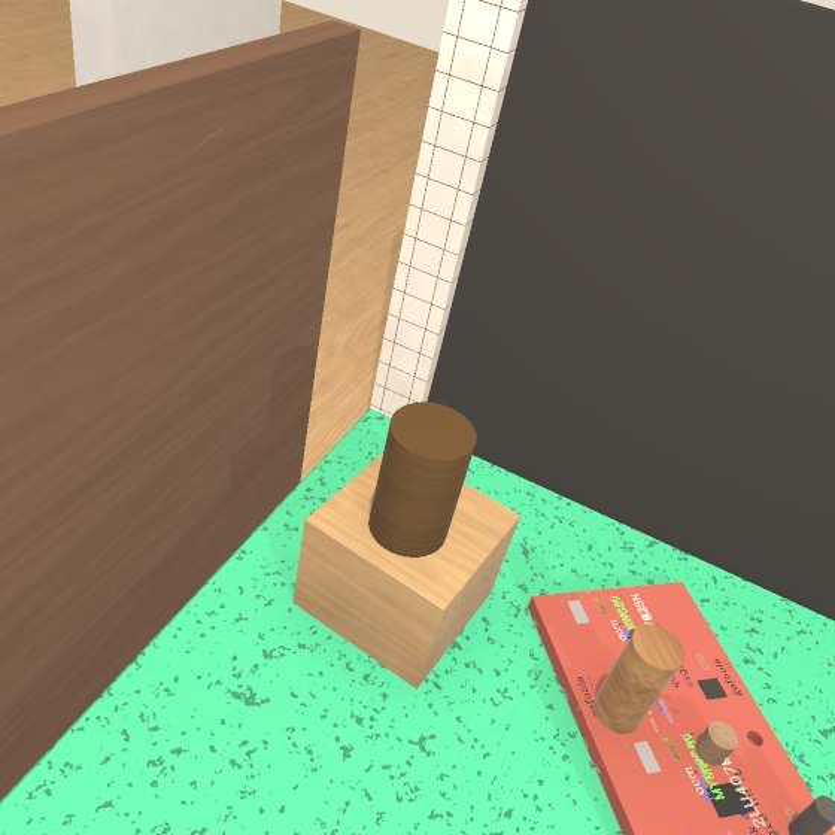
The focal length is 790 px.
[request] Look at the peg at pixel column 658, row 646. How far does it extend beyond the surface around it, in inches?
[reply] 2.4
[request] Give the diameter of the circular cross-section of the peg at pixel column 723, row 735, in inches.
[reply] 0.6
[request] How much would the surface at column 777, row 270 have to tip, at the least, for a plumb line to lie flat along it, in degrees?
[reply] 0
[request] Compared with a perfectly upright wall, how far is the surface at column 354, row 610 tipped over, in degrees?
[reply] 0
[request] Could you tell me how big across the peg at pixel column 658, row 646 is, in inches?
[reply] 1.1
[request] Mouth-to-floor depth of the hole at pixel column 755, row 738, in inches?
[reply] 0.3
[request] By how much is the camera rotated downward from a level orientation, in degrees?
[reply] 38
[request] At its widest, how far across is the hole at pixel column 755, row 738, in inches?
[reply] 0.4
